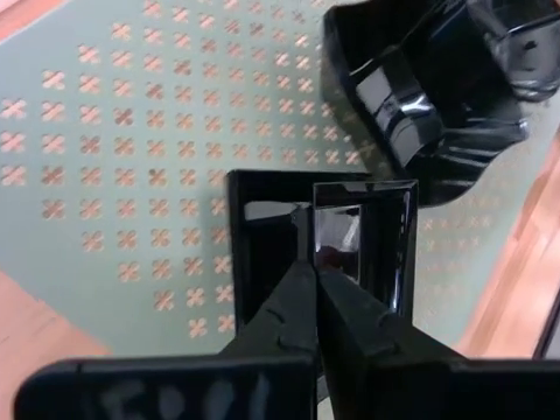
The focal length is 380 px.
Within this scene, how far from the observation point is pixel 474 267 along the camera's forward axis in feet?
0.67

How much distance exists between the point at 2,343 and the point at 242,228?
0.20 m

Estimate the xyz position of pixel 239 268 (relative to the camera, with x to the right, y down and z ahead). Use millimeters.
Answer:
(-14, 20, 129)

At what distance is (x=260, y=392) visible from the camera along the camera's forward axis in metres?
0.04

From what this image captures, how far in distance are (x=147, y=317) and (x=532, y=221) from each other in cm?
50.6

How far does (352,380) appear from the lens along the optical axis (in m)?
0.07

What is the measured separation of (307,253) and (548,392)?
85 millimetres

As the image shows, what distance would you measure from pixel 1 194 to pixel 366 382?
4.79 inches

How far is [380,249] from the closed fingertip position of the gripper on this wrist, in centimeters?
3.7

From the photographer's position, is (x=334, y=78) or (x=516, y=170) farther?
(x=516, y=170)

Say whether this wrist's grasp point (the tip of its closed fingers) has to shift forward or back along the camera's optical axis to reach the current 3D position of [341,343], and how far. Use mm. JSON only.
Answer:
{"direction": "back", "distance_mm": 33}

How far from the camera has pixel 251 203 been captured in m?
0.13

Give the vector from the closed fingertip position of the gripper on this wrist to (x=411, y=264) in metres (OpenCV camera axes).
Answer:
(0.036, -0.001, 0.025)

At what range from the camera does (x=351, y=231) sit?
0.13 metres

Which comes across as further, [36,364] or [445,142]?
[36,364]

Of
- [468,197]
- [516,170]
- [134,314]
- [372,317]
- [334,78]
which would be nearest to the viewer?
[372,317]

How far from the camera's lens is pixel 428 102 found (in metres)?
0.16

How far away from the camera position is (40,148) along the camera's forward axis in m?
0.12

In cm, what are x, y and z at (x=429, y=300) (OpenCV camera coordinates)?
(7.5, 4.5, 18.8)

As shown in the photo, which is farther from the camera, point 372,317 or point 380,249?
point 380,249

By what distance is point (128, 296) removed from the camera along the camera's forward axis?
0.13 metres

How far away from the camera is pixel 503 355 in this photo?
42.1 centimetres

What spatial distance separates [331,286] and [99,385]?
60mm

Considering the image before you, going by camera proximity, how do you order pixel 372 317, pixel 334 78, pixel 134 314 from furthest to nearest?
pixel 334 78 → pixel 134 314 → pixel 372 317

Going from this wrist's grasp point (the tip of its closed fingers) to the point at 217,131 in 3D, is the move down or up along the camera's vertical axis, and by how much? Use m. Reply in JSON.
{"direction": "up", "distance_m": 0.052}

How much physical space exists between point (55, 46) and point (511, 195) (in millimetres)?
242

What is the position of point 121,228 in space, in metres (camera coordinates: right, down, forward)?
(-0.055, 0.006, 0.132)
